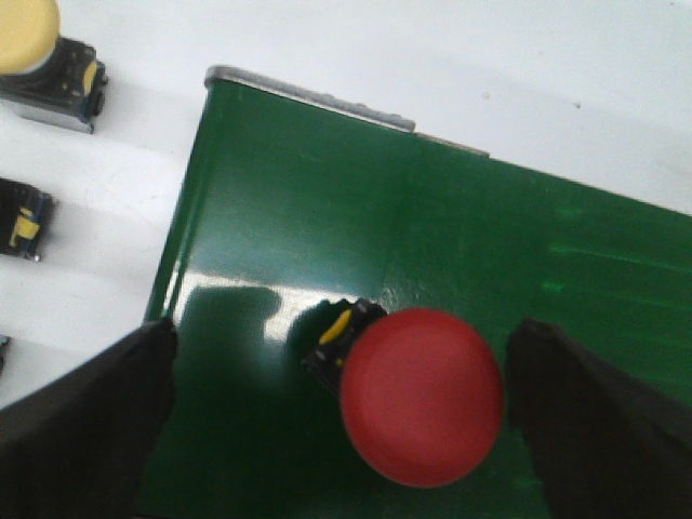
The range from the camera to the spot at (x=233, y=438) is 7.1 inches.
The vector from the spot at (x=368, y=37) to the spot at (x=233, y=438) has a length of 8.2 inches.
The camera sees the spot at (x=161, y=75) at a depth of 10.3 inches.
The spot at (x=438, y=380) is at a depth of 4.6 inches.
The range from the camera to the spot at (x=660, y=443) is 2.8 inches.
